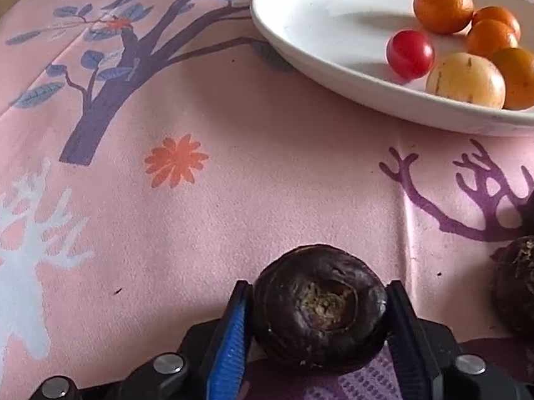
To grasp the dark round fruit @ <317, 312>, what opening width is needed?
1. 18 millimeters
2. 38 millimeters
3. 174 millimeters
4. 82 millimeters
Answer: 2
Estimate the distance from the camera to the dark round fruit @ <317, 312>.
1. 150 millimeters
2. 51 millimeters
3. 104 millimeters
4. 73 millimeters
Answer: 3
Give me the range from the camera to the pale yellow fruit @ <464, 77>.
1. 78 millimeters
2. 164 millimeters
3. 37 millimeters
Answer: 2
whats closer to the camera the white oval plate or the red tomato
1. the red tomato
2. the white oval plate
Answer: 1
